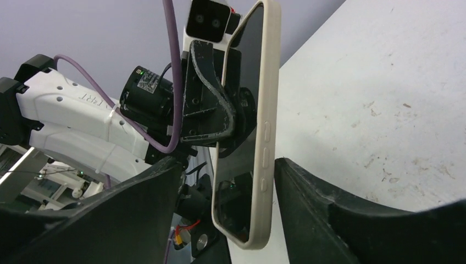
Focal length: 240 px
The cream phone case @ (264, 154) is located 0.03 metres from the end effector's fingertips.
